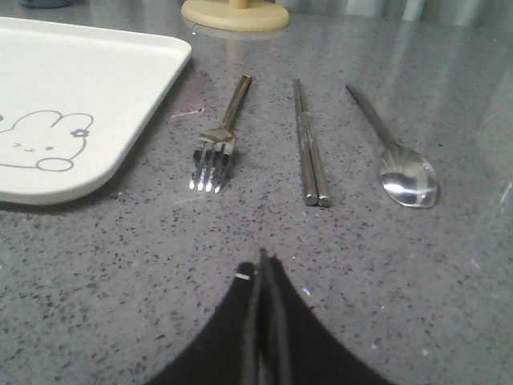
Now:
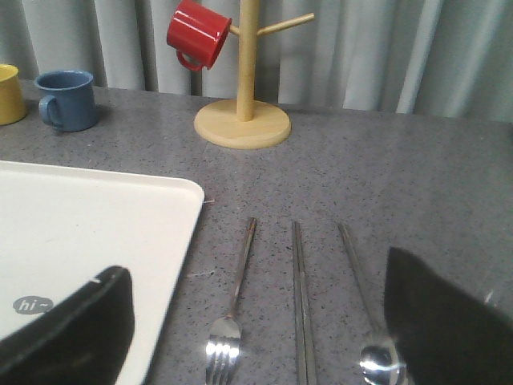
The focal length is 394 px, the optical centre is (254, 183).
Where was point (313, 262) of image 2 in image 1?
[319, 109]
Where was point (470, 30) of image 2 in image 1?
out of view
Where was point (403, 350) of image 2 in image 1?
on the gripper
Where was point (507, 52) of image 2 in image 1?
out of view
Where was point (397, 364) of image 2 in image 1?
[423, 184]
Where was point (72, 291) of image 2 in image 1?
[28, 111]
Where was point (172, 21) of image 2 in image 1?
out of view
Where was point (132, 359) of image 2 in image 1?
[99, 164]
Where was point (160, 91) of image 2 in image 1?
out of view
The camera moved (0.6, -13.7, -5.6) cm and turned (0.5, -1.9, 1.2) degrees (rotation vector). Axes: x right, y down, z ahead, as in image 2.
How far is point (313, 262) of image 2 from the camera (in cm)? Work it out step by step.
In image 1: (319, 109)
Lens distortion: small
Corrected for the turn = (319, 109) rotated by (-0.5, 1.9, -1.2) degrees = (331, 111)
Parallax in y = 111 - 262 = -151 px
Pixels from centre = 111 - 183 = -72 px
Depth = (focal length · move down - pixels from centre · move ahead) / parallax = (394 · (-13.7) - (-72) · (-5.6)) / (-151) = (-5397.8 - 403.2) / (-151) = -5801 / (-151) = 38.4 cm
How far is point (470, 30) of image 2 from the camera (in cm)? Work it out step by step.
In image 1: out of view, so can't triangulate
Depth ≈ 61.5 cm
